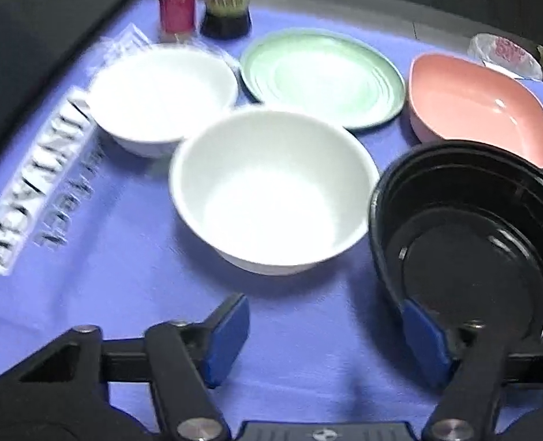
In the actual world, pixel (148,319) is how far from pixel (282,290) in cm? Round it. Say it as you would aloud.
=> eight centimetres
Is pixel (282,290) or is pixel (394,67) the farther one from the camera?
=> pixel (394,67)
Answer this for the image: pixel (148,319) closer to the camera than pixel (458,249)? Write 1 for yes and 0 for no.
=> 1
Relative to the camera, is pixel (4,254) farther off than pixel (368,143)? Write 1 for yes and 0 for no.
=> 0
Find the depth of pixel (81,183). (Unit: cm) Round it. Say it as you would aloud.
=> twenty-seven centimetres
